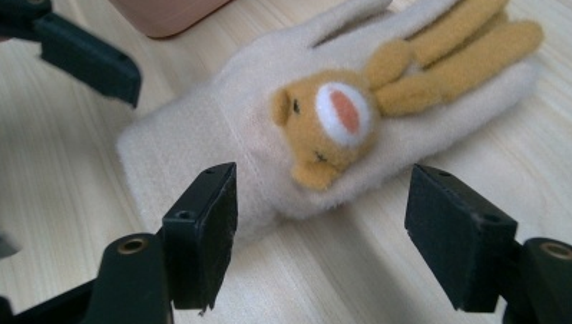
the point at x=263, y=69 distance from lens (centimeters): 15
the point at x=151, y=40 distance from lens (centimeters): 22
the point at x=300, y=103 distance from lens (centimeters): 12
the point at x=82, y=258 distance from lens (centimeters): 17
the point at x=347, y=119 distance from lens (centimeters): 11
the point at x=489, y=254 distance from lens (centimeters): 7
